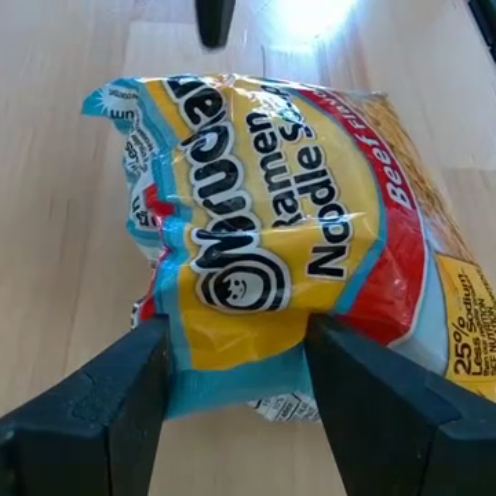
[INFO] the packet near (343, 236) left or right of hand: right
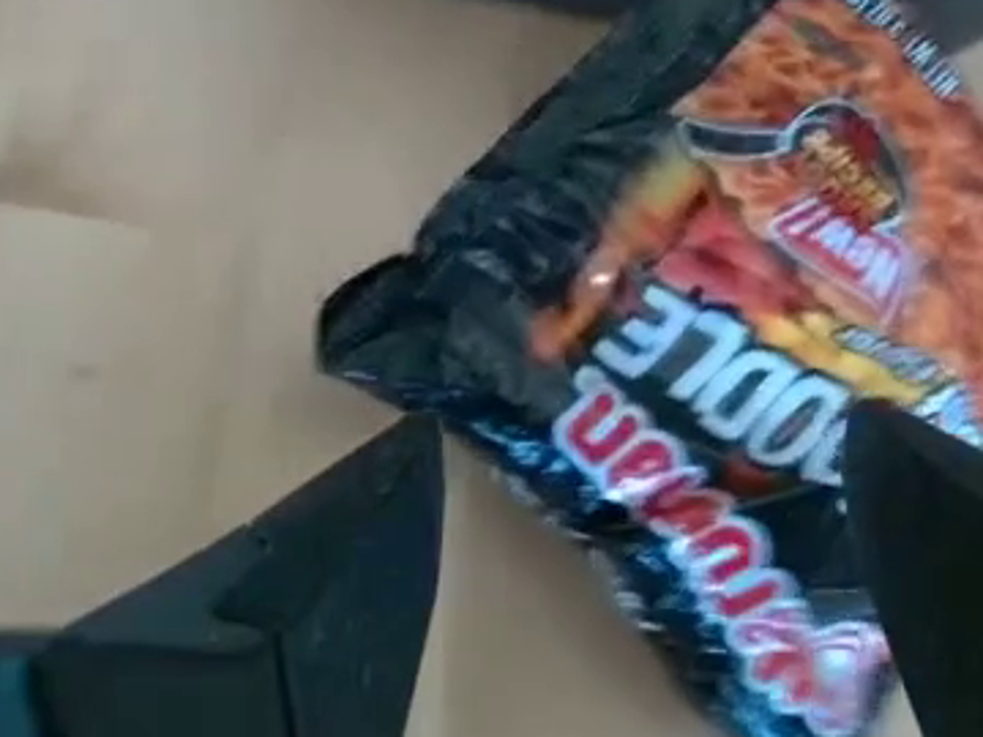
[INFO] the dark brown-red noodle packet near (774, 342) left or right of hand: right
